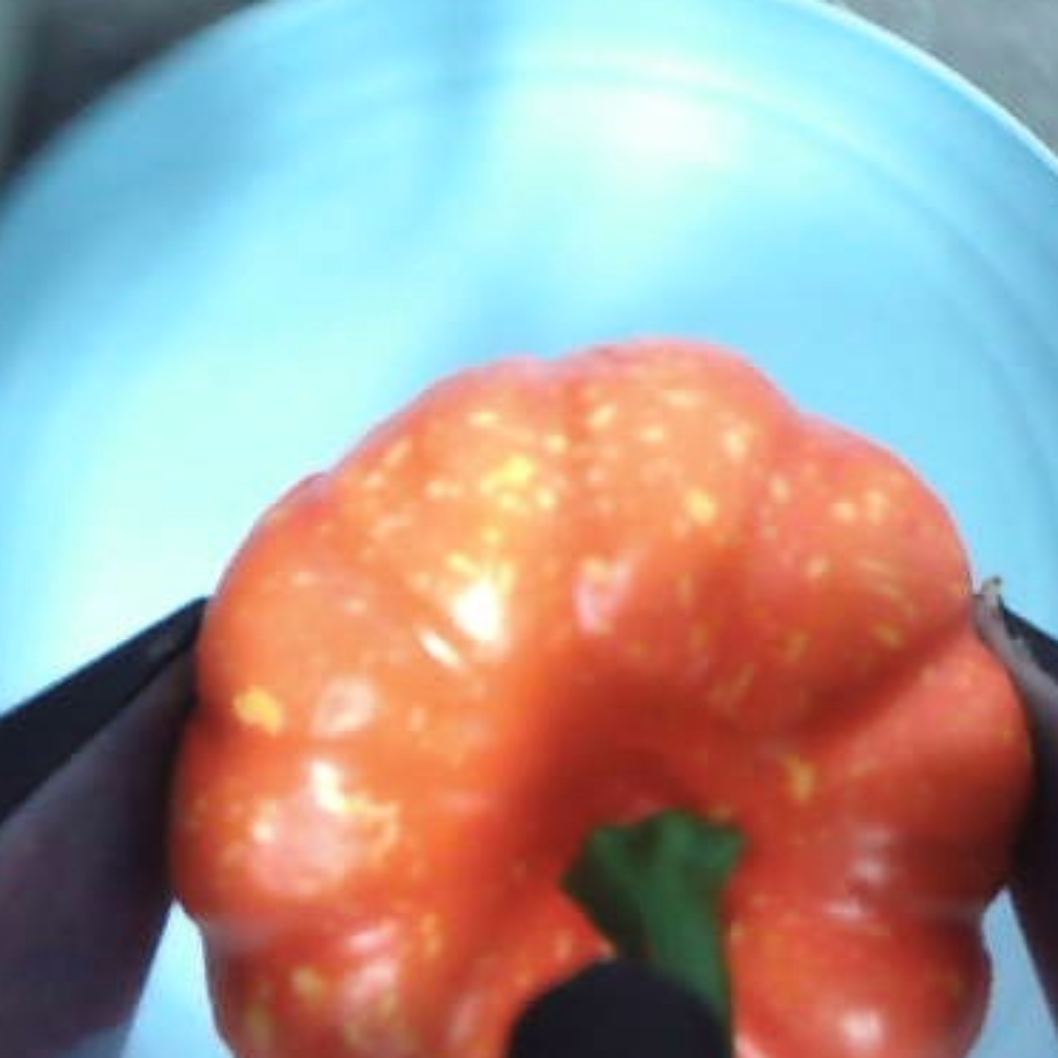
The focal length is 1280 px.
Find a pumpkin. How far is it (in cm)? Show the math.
Location: (601, 703)
Endpoints: (203, 706), (1016, 706)
Size in pixels = 1016 − 203 = 813 px
True size ≈ 6.6 cm
Distance = focal length × true size ÷ size in pixels = 1280 × 6.6 ÷ 813 = 10.4 cm
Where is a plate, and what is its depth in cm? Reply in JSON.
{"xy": [516, 191], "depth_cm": 21.7}
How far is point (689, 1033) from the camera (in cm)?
7.1
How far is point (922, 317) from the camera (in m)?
0.217
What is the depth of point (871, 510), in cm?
10.5
